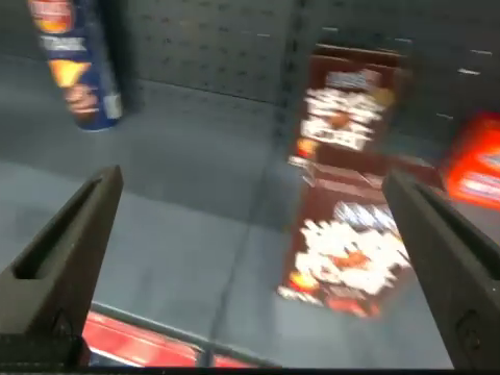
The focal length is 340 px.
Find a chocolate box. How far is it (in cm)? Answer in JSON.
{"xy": [355, 76], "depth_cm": 34.9}
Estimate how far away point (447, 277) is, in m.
0.09
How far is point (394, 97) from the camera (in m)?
0.35
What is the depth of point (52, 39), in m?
0.38
